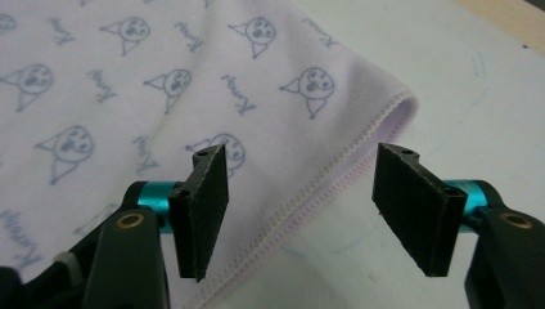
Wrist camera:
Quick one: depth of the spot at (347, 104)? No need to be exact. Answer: Maybe 16 centimeters.
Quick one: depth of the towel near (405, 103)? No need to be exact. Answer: Maybe 16 centimeters.
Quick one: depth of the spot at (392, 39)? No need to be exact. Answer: Maybe 18 centimeters.
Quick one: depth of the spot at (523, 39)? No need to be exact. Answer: Maybe 18 centimeters.
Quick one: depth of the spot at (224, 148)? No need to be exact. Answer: Maybe 11 centimeters.
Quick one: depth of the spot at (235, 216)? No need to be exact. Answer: Maybe 13 centimeters.
